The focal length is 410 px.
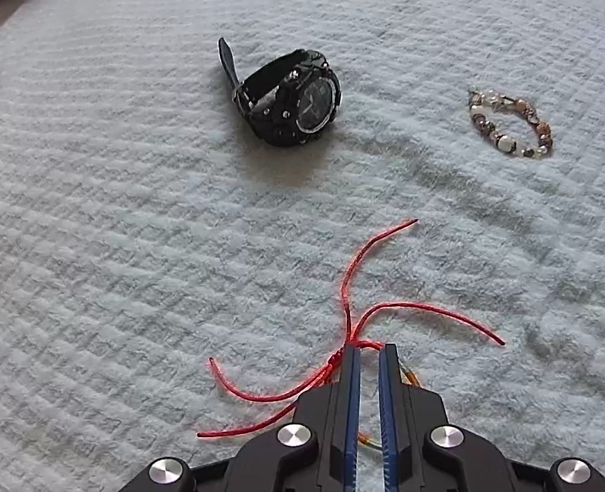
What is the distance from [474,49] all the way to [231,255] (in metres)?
0.28

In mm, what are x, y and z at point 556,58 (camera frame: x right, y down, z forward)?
(238, -187, 312)

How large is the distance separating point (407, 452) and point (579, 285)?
0.18m

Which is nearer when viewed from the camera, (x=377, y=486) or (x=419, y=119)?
(x=377, y=486)

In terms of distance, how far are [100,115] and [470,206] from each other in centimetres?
29.2

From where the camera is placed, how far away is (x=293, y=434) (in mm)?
79

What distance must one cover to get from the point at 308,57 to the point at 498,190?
0.492 ft

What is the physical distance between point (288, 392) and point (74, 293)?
0.472ft

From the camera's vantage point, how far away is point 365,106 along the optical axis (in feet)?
0.90

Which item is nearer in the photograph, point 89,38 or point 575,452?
point 575,452

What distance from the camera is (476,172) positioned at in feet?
0.77

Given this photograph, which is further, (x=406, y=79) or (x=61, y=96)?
(x=61, y=96)

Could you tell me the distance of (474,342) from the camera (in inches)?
7.27

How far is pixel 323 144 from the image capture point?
267 mm

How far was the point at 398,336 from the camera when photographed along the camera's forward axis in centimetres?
19.2

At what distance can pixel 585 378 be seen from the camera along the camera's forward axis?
0.17 meters

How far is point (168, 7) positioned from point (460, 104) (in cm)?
34.1

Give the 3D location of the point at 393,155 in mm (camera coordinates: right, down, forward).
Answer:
(56, -58, 251)

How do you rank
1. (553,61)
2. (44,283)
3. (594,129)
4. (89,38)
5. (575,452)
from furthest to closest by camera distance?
(89,38) > (553,61) > (594,129) > (44,283) > (575,452)

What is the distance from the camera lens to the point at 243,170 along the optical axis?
258 mm

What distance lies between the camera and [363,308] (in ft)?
0.66

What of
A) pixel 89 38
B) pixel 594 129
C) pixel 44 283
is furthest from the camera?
pixel 89 38

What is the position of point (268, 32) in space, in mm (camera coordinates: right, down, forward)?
(-37, -193, 338)
